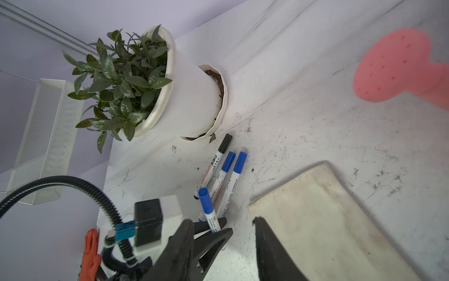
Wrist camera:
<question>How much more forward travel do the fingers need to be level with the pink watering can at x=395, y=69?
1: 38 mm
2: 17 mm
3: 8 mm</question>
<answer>1: 38 mm</answer>
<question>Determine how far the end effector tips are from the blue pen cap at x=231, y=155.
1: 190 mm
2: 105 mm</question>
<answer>1: 190 mm</answer>
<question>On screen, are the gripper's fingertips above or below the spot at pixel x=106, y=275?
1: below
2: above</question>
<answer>2: above</answer>
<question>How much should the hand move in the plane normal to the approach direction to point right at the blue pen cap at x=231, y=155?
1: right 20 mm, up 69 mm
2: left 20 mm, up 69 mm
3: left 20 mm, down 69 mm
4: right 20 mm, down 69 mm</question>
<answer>4: right 20 mm, down 69 mm</answer>
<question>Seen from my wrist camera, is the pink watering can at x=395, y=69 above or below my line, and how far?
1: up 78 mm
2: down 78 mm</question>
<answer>1: up 78 mm</answer>
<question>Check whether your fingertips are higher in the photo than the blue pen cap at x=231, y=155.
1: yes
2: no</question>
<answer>2: no</answer>
